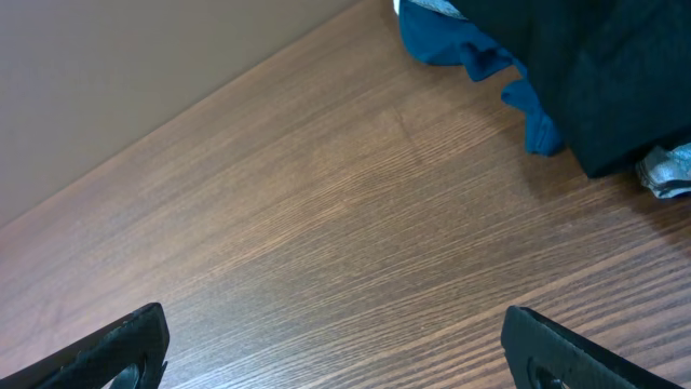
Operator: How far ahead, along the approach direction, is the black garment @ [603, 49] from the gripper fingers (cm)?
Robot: Roughly 13.5 cm
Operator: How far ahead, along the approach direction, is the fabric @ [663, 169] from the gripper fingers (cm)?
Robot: Roughly 9.8 cm
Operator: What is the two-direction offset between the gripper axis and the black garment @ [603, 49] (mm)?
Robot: Right: 142 mm, then up: 64 mm
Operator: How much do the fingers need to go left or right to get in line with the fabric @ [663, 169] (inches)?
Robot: Right: 6.5 in
